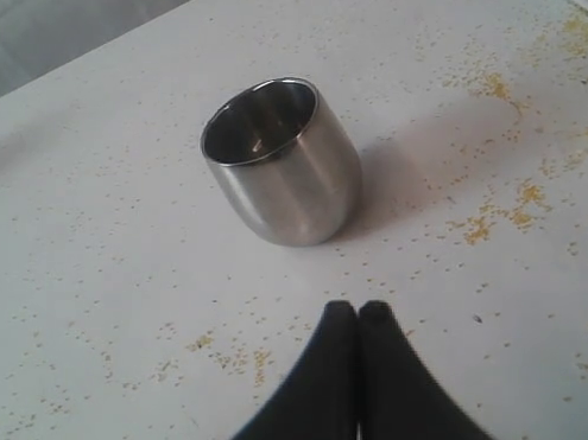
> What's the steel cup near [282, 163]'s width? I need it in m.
About 0.070 m across.
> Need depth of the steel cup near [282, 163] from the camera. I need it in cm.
27.9 cm.
